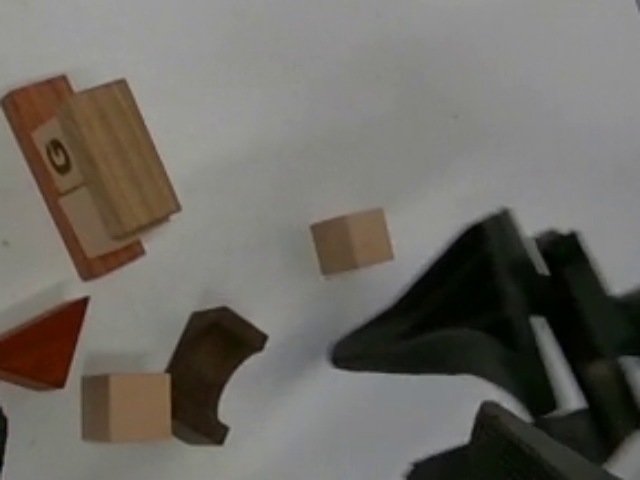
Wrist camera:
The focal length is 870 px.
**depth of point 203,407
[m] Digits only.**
0.397

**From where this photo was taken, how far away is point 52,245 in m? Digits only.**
0.387

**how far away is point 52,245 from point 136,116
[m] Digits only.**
0.075

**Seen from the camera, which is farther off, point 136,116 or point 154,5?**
point 154,5

